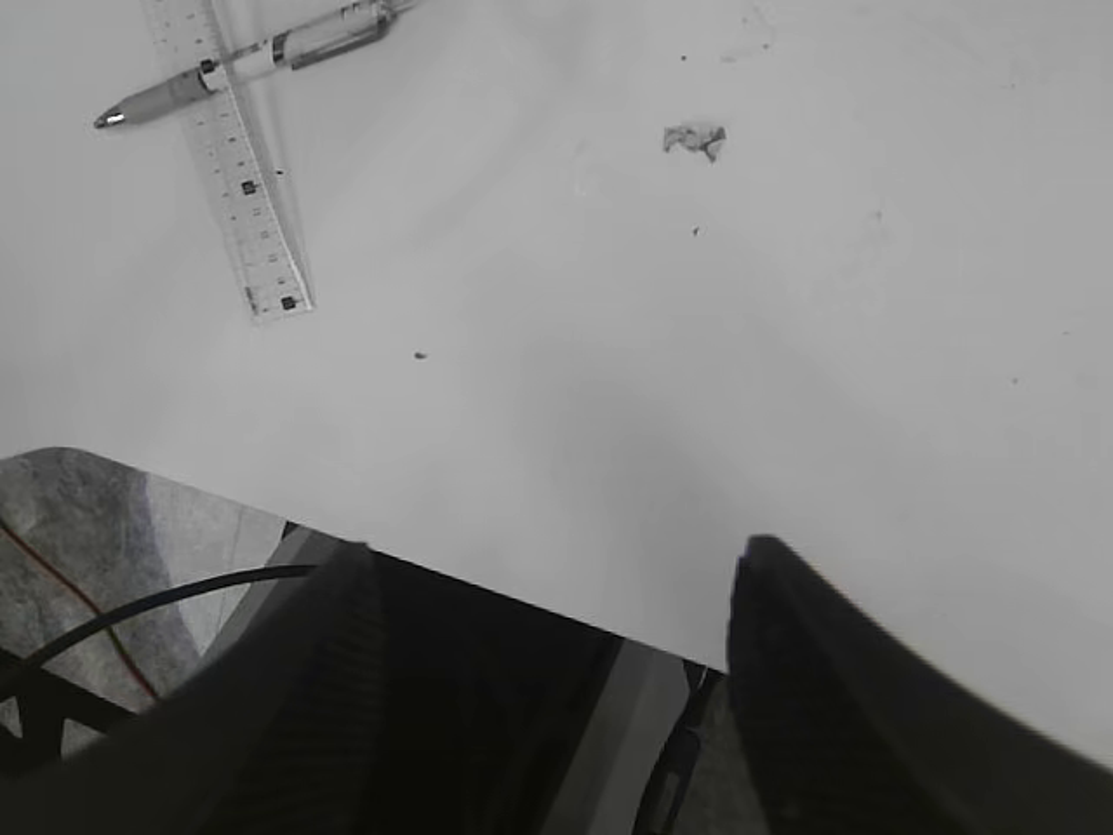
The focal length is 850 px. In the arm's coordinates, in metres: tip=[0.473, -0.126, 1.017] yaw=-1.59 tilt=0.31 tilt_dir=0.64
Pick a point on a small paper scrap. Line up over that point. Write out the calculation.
Small paper scrap: pixel (696, 138)
Going straight down, the gripper lands at: (650, 345)
Offset right in the picture ≈ 0.015 m
Offset up in the picture ≈ 0.081 m
Picture right, in the arm's axes = (cos(yaw), sin(yaw)) = (cos(-1.59), sin(-1.59)) = (-0.019, -1.000)
Picture up, in the arm's axes = (-sin(yaw), cos(yaw)) = (1.000, -0.019)
Move = offset right × picture right + offset up × picture up = 0.015 × (-0.019, -1.000) + 0.081 × (1.000, -0.019) = (0.081, -0.017) m
Goal = tip + move = (0.473, -0.126) + (0.081, -0.017) = (0.554, -0.143) m
Length of the move = √(0.081² + (-0.017)²) = 0.083 m
Already lined up (within 0.02 m)? 0.083 ≥ 0.02, so no
